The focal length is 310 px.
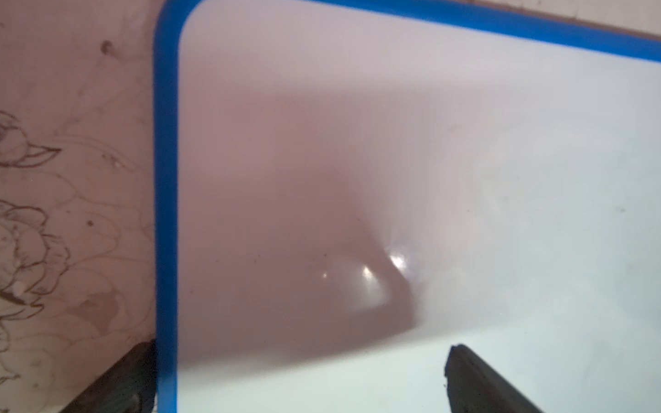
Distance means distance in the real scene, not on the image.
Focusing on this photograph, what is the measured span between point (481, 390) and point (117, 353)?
0.102 m

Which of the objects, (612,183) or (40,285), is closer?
(40,285)

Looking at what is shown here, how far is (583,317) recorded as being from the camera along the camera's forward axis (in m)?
0.135

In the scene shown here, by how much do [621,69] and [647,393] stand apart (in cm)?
14.2

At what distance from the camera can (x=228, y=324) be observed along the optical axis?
3.80 inches

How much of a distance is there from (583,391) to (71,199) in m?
0.205

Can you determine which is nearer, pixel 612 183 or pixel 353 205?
pixel 353 205

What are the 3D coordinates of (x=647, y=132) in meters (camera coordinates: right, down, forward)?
(0.110, -0.025, 0.116)

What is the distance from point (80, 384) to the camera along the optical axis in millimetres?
89

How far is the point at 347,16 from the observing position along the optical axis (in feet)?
0.263

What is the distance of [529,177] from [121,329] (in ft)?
0.448

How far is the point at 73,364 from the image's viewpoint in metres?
0.087

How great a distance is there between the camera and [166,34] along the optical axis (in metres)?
0.070

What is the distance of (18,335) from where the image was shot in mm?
80

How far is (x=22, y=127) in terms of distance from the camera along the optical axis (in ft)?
0.221

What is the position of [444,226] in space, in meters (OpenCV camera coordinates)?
(0.037, 0.006, 0.107)

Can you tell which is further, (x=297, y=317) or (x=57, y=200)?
(x=297, y=317)

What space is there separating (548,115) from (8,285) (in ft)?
0.543

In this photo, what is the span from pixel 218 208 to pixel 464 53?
8.3 centimetres

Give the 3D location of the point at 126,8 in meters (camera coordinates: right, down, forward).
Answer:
(-0.048, -0.044, 0.067)

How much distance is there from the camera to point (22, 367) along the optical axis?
83mm
